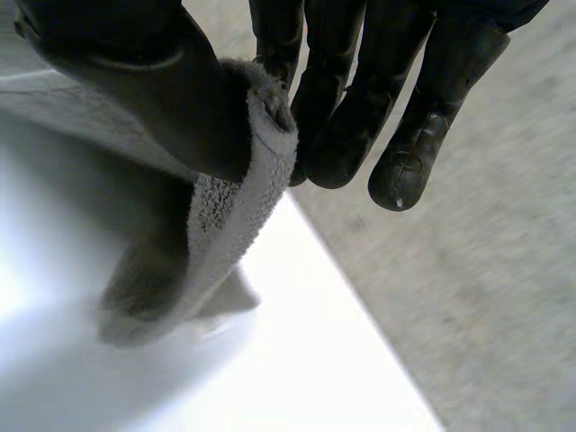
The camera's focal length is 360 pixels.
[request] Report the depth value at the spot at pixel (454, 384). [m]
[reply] Its depth is about 0.549 m.
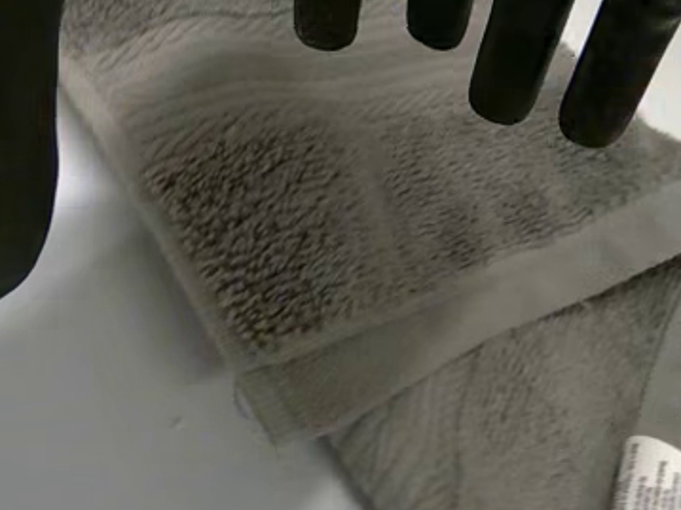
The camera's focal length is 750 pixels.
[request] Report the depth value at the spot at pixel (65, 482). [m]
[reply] Its depth is about 0.175 m.
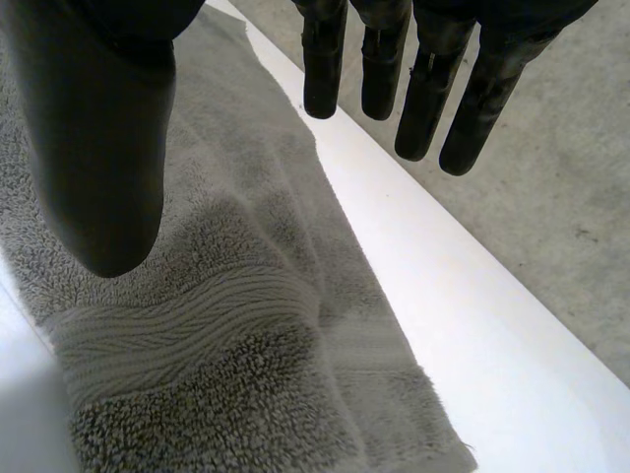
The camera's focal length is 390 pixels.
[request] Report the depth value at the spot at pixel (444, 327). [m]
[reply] Its depth is about 0.343 m.
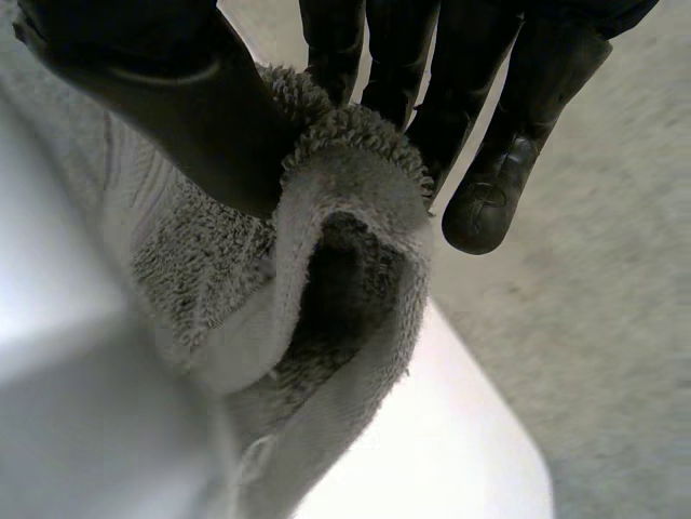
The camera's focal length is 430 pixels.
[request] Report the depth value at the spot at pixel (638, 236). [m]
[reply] Its depth is about 0.526 m.
